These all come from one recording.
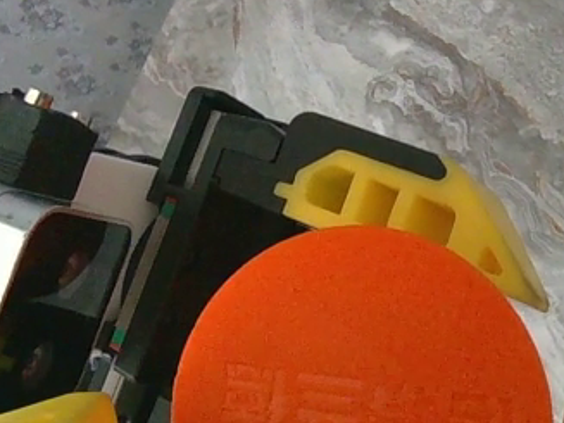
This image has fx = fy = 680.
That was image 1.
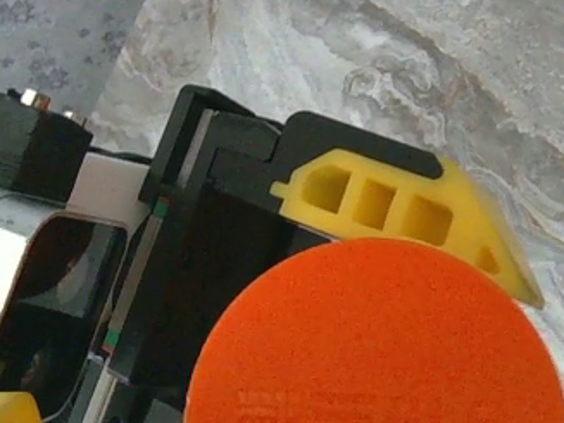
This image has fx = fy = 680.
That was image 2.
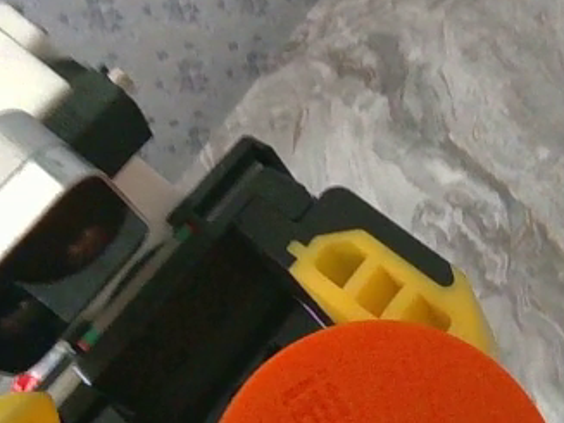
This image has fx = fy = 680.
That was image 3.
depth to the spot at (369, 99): 0.625 m
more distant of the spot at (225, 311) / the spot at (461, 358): the spot at (225, 311)
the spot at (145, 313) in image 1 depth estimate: 0.174 m
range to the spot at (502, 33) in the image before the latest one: 0.423 m
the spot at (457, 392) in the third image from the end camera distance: 0.083 m
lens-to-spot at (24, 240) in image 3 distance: 0.119 m
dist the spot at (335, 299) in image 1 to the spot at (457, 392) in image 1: 0.019 m
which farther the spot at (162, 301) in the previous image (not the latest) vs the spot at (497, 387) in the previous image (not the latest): the spot at (162, 301) in the previous image (not the latest)
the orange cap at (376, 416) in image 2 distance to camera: 0.085 m
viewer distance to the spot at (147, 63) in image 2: 0.683 m
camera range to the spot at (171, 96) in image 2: 0.649 m
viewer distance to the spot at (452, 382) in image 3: 0.090 m
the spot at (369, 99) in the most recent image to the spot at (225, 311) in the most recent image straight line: 0.467 m
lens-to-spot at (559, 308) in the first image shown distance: 0.384 m
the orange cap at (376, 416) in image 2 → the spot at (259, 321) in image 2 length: 0.019 m
